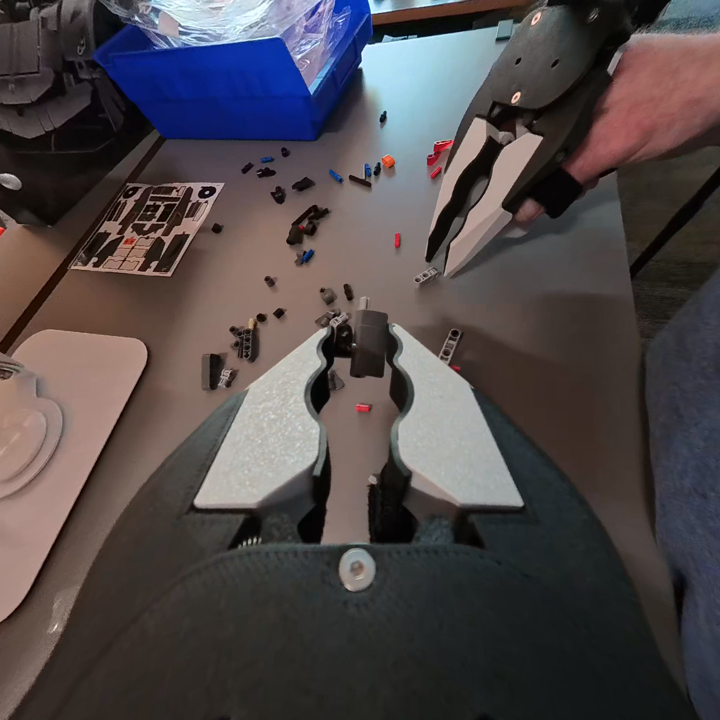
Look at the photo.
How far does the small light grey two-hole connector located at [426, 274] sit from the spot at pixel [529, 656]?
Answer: distance from the spot at pixel [529, 656] to the small light grey two-hole connector located at [426, 274] is roughly 252 millimetres
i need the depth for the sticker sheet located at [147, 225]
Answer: From where the picture was taken, the sticker sheet located at [147, 225] is about 377 millimetres away.
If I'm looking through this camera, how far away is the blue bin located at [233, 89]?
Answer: The blue bin located at [233, 89] is at a depth of 353 millimetres.
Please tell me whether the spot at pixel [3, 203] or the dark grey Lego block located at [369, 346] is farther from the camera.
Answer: Between the spot at pixel [3, 203] and the dark grey Lego block located at [369, 346], the greater distance from the camera belongs to the spot at pixel [3, 203].
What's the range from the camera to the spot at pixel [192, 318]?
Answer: Measured from the camera, the spot at pixel [192, 318] is 297 millimetres away.
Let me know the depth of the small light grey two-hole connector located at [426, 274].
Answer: Relative to the camera, the small light grey two-hole connector located at [426, 274] sits at a depth of 262 millimetres.
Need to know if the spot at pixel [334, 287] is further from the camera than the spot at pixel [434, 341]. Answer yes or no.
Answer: Yes
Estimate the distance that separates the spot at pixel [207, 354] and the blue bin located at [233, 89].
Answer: The distance of the spot at pixel [207, 354] from the blue bin located at [233, 89] is about 326 millimetres.
